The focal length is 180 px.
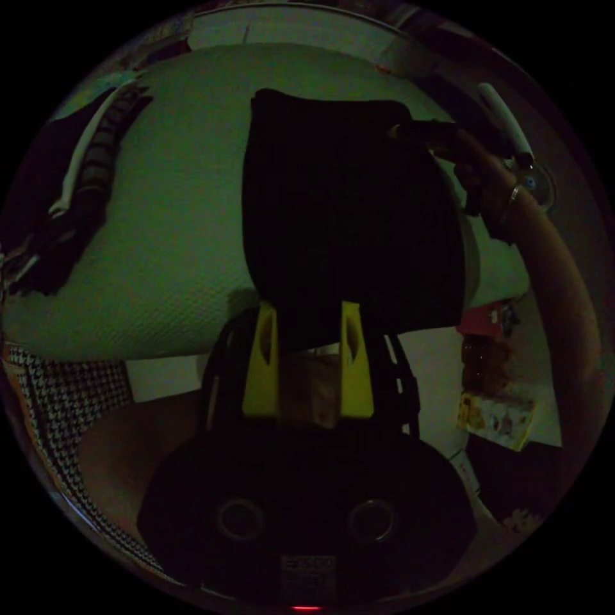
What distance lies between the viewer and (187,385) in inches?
28.68
